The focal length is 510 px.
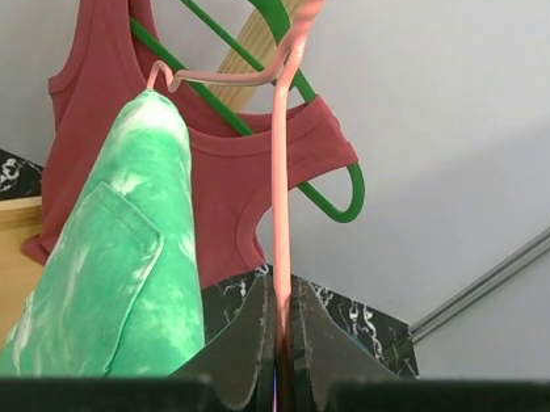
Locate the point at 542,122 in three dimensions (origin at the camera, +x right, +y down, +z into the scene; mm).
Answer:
(406, -126, 761)

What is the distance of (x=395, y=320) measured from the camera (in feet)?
3.569

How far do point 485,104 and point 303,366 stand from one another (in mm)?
749

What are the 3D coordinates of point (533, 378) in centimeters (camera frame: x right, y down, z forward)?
(43.5, 29.0, 82.6)

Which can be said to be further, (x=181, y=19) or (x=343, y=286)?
(x=343, y=286)

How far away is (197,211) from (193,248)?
0.313 meters

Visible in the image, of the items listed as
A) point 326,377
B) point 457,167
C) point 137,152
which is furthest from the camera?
point 457,167

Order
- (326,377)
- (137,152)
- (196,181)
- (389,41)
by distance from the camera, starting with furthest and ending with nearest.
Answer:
(389,41)
(196,181)
(137,152)
(326,377)

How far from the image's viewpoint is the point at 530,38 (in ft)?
2.221

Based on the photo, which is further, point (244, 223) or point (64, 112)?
point (64, 112)

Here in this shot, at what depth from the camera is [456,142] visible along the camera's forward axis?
2.593 ft

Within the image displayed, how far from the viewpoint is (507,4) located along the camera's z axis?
0.650 m

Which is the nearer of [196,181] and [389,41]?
[196,181]

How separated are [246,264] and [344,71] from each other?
0.310m

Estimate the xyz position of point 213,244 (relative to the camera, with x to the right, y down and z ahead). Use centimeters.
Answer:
(-7.0, 4.5, 59.1)

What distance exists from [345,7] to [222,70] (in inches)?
7.87

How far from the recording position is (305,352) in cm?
9.0

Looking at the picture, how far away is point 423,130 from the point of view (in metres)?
0.780

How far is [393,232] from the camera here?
3.039 feet

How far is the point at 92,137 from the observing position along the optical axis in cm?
60.8

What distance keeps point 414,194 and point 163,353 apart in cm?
71.9

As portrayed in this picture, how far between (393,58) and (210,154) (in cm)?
31.3

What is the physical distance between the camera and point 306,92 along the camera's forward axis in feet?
1.597
